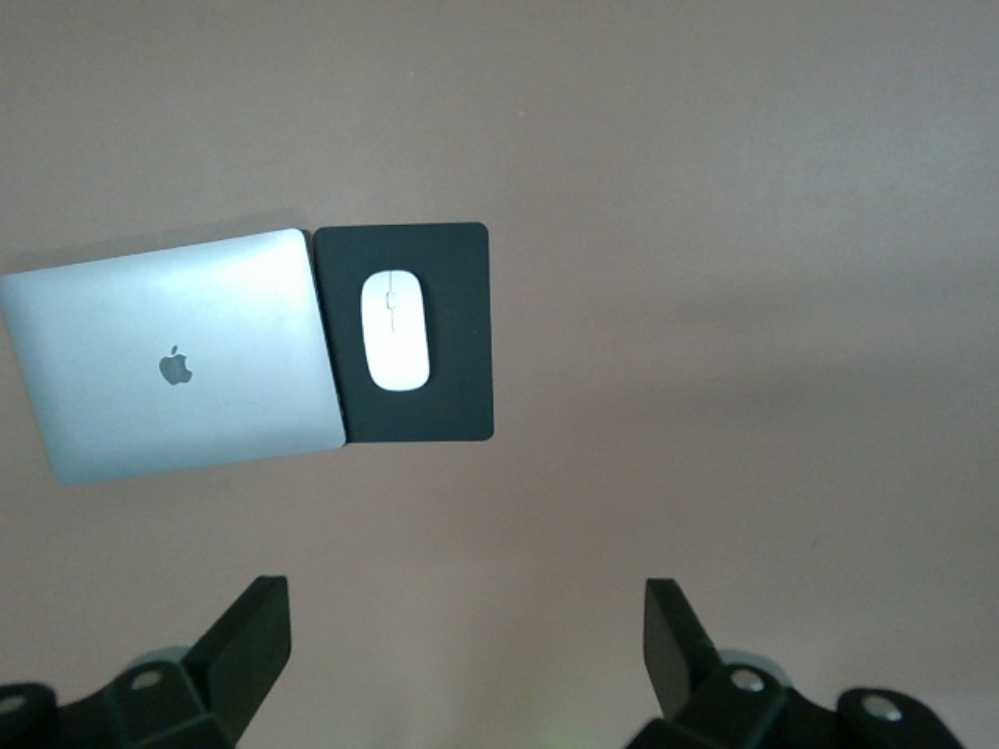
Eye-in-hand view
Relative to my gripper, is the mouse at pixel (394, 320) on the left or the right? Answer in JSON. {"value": "left"}
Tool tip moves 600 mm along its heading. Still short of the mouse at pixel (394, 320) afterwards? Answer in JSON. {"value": false}
